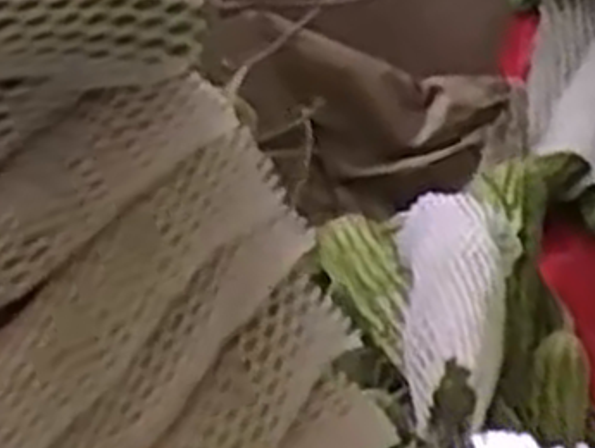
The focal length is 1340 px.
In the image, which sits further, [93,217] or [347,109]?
[347,109]

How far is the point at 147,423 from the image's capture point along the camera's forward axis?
0.594 metres

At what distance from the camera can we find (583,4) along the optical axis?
43.58 inches

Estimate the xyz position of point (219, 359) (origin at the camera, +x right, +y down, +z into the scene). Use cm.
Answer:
(-3.7, 6.4, 63.6)

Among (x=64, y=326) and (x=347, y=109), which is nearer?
(x=64, y=326)

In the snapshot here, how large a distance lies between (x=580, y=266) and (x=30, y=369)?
547mm

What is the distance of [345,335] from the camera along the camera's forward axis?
2.248 ft

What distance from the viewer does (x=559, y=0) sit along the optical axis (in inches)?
43.92

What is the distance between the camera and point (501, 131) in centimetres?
98.6

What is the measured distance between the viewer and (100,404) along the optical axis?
571 mm

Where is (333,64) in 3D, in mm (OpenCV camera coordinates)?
(26, -115, 968)

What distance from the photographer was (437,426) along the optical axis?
2.353 feet

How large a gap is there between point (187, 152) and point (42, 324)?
115mm

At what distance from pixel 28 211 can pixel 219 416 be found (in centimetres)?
13.4

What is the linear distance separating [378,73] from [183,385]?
0.419 m

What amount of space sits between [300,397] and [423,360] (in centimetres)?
8.6

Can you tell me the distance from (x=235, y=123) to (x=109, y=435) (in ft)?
0.541

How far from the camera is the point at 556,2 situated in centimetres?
112.0

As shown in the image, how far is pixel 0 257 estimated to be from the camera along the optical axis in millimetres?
550

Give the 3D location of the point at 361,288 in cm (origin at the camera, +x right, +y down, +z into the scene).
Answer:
(4.2, 4.3, 88.9)
